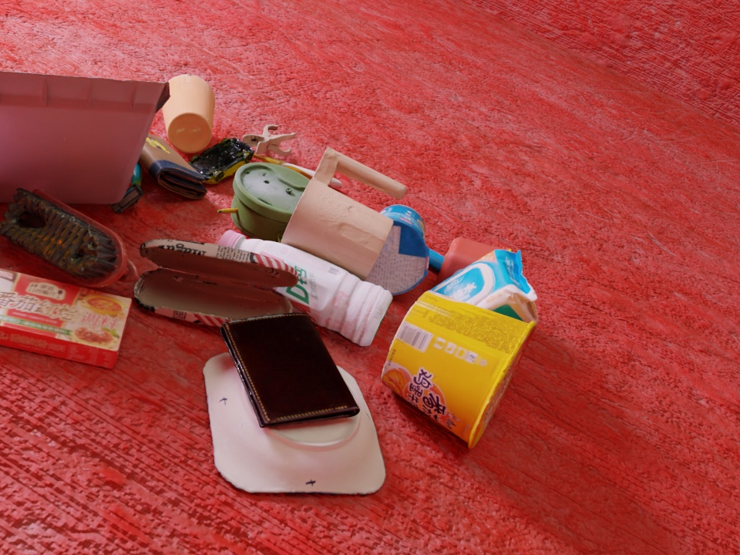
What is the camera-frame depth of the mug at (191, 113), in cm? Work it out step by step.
Opposite edges: (191, 74), (183, 152)
Actual size parallel to the image plane: about 10.7 cm
Apparent size = sqrt((191 - 183)^2 + (152 - 74)^2) = 78 px
Focal length: about 710 px
Depth = focal length * actual size / apparent size = 710 * 10.7 / 78 = 97.4 cm
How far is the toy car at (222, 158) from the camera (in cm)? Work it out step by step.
Opposite edges: (200, 173), (248, 145)
Actual size parallel to the image plane: about 7.5 cm
Apparent size = sqrt((248 - 200)^2 + (173 - 145)^2) = 56 px
Depth = focal length * actual size / apparent size = 710 * 7.5 / 56 = 95.1 cm
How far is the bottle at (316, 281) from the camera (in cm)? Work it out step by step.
Opposite edges: (218, 240), (381, 322)
Actual size parallel to the image plane: about 20.0 cm
Apparent size = sqrt((381 - 218)^2 + (322 - 240)^2) = 182 px
Depth = focal length * actual size / apparent size = 710 * 20.0 / 182 = 78.0 cm
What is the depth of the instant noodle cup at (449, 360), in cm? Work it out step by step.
Opposite edges: (528, 322), (469, 447)
Actual size parallel to the image plane: about 13.8 cm
Apparent size = sqrt((528 - 469)^2 + (447 - 322)^2) = 138 px
Depth = focal length * actual size / apparent size = 710 * 13.8 / 138 = 71.0 cm
